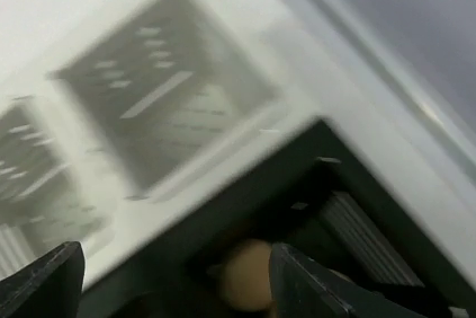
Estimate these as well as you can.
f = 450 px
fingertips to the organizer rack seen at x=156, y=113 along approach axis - 0.154 metres
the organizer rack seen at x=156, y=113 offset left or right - Left 0.013 metres
